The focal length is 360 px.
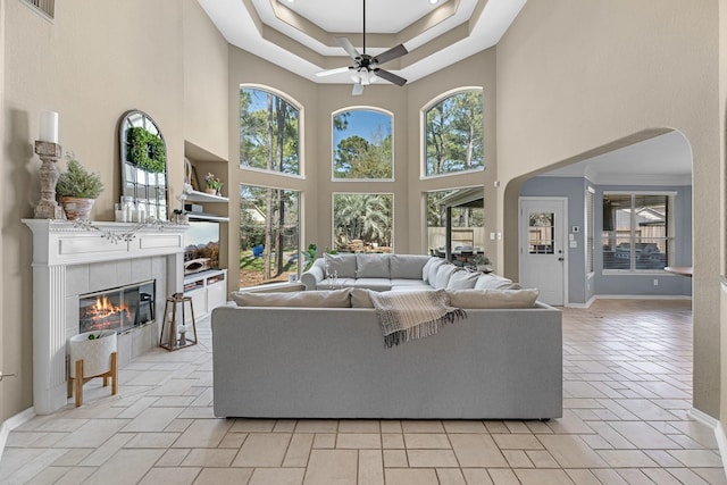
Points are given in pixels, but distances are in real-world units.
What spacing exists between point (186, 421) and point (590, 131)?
168 inches

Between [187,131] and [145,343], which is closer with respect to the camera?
[145,343]

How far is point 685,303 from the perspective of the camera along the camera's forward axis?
22.2 ft

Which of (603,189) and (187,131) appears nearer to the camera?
(187,131)

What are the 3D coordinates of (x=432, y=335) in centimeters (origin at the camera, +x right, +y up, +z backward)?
(46, -62, -242)

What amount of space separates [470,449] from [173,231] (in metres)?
3.70

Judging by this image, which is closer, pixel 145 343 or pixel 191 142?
pixel 145 343

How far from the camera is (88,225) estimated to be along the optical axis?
2.80 meters

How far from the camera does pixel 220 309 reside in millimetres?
2436

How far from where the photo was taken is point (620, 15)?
3.10 m

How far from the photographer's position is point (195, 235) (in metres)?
5.27

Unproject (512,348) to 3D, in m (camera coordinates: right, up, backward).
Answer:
(0.99, -0.70, -2.41)

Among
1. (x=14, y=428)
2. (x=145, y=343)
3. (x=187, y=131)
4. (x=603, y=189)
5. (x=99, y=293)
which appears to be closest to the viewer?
(x=14, y=428)

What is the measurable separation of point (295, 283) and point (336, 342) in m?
5.05

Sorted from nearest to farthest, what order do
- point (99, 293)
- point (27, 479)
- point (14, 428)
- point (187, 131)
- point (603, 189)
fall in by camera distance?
point (27, 479), point (14, 428), point (99, 293), point (187, 131), point (603, 189)

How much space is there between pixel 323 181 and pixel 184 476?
6.37 meters

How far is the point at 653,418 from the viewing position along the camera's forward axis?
2502 mm

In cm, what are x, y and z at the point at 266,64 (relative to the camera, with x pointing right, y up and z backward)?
(-181, 333, -679)

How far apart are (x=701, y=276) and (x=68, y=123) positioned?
470 centimetres

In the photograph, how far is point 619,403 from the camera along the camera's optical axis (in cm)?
272

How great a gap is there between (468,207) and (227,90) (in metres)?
4.85

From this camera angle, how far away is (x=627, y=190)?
7.39 meters

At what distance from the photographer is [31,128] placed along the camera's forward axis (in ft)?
8.20
